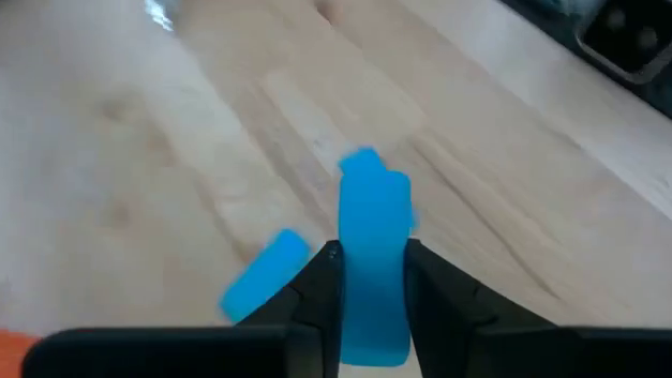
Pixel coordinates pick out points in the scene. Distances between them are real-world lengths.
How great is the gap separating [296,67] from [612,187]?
0.194 meters

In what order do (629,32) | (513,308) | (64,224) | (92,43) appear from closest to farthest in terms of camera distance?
(513,308), (629,32), (64,224), (92,43)

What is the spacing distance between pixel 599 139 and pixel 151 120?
0.275m

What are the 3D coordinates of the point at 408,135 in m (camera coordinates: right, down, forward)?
(0.042, -0.031, 0.202)

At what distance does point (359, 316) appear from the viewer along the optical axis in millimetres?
97

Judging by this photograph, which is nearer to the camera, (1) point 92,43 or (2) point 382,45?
(2) point 382,45

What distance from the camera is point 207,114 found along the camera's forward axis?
0.234 metres

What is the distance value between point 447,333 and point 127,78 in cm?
28.4

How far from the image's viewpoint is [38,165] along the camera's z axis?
24.6 centimetres

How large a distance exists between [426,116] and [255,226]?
0.118 m

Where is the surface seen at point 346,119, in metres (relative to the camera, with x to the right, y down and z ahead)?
(0.007, -0.043, 0.213)

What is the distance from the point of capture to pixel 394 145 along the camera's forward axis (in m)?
0.201

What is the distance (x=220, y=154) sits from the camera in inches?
8.70

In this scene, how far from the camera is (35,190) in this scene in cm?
23.8

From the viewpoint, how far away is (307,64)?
0.762 feet

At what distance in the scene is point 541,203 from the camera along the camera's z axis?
175mm

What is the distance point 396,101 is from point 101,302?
211 mm

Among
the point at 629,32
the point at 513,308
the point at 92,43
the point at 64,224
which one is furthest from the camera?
the point at 92,43

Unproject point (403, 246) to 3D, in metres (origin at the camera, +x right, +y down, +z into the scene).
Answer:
(0.019, 0.017, 0.099)

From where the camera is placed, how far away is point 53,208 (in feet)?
0.756

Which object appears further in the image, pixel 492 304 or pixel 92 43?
pixel 92 43

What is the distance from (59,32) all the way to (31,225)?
17.5 centimetres

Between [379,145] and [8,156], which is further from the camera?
[8,156]
